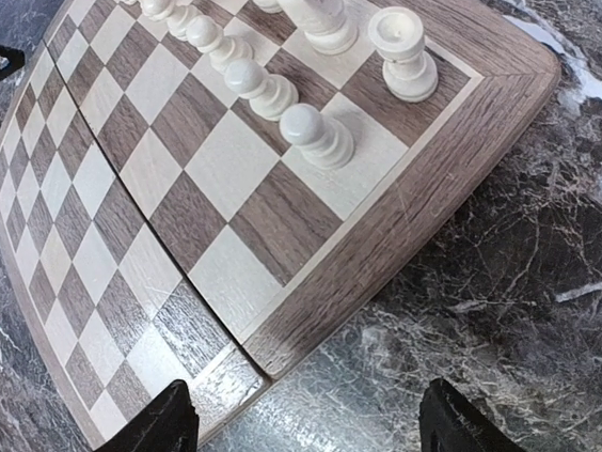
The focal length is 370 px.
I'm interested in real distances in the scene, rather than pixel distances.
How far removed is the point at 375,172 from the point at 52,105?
206mm

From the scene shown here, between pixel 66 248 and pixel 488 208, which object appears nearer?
pixel 488 208

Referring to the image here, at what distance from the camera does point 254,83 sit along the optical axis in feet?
0.33

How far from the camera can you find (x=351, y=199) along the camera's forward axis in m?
0.11

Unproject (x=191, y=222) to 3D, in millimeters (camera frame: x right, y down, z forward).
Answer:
(-42, -1, 135)

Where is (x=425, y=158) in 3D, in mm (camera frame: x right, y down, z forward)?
(37, -20, 102)

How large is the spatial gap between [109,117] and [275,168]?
3.97 inches

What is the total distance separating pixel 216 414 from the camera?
0.13 meters

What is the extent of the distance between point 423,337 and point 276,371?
54 mm

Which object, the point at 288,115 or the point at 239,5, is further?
the point at 239,5

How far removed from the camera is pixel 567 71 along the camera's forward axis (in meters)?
0.10

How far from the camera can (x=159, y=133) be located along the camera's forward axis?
0.14 m

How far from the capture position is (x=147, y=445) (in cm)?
6.6

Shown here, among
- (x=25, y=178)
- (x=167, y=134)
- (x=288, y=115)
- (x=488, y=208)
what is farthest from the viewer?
(x=25, y=178)

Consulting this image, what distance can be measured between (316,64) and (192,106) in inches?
2.11

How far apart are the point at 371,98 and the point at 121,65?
13.2 cm

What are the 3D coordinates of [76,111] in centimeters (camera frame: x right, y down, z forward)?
(-12.8, -6.4, 17.4)

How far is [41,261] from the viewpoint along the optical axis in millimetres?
185

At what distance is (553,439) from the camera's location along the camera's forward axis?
0.10 meters

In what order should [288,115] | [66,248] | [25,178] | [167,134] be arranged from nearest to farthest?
1. [288,115]
2. [167,134]
3. [66,248]
4. [25,178]

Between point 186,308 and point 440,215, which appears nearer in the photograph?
point 440,215

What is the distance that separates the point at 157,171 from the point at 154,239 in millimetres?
28

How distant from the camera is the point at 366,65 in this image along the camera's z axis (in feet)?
0.36
